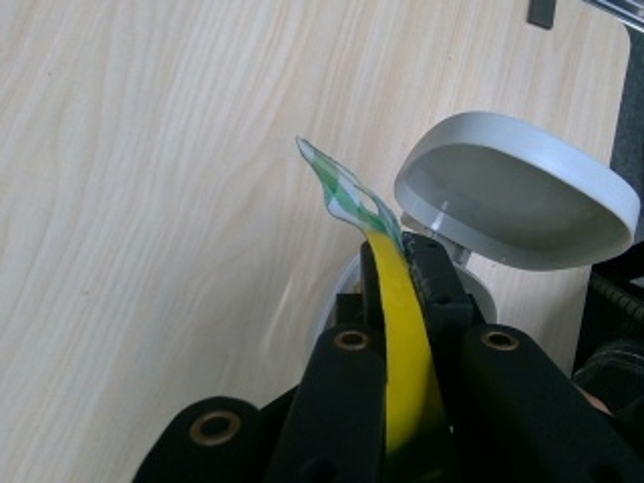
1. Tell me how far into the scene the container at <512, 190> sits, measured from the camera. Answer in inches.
5.8
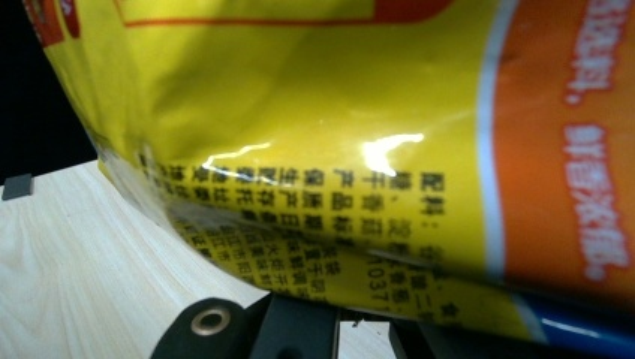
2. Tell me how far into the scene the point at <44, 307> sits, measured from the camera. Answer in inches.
8.2
